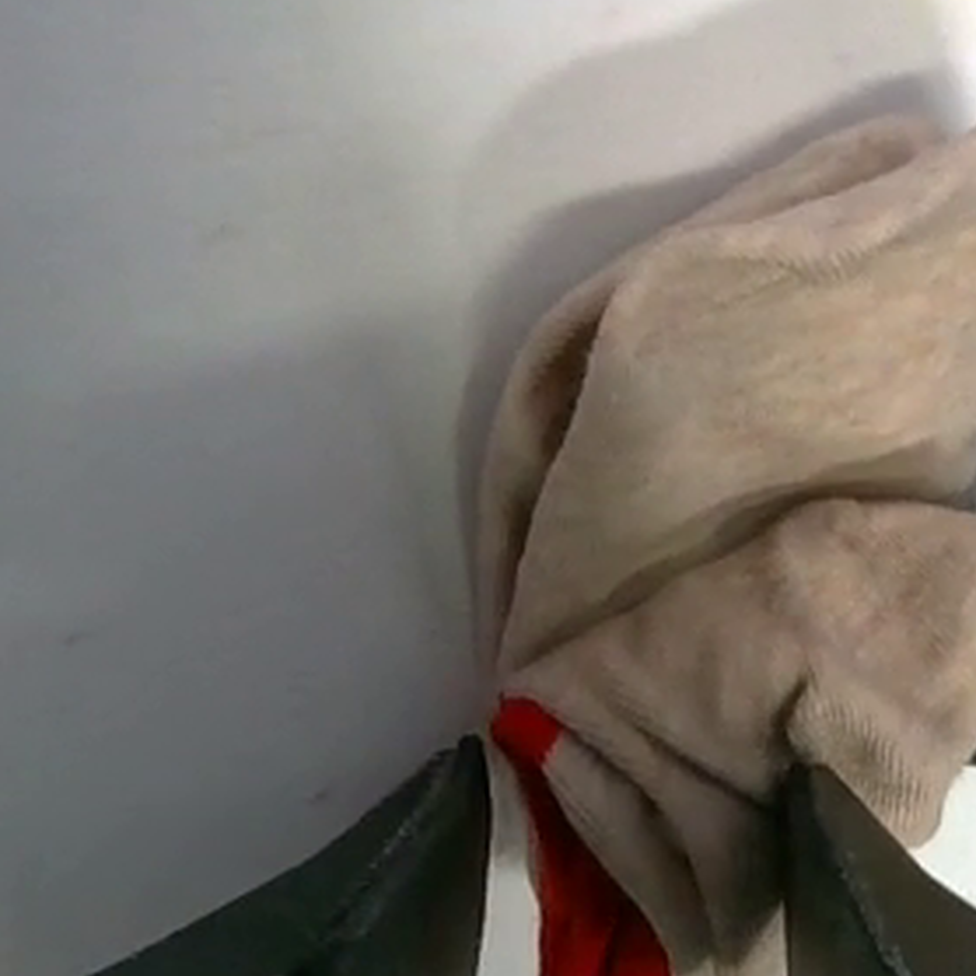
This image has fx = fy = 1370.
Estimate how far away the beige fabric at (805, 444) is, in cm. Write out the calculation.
Real size ≈ 6.5 cm
Edge pixels: (693, 217), (963, 763)
Size in the image = √((963 - 693)² + (763 - 217)²) = 609 px
Distance from the camera = focal length · real size / size in the image = 1370 · 6.5 / 609 = 14.6 cm
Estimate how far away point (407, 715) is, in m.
0.150
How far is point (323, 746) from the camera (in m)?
0.143
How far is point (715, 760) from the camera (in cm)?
14.5
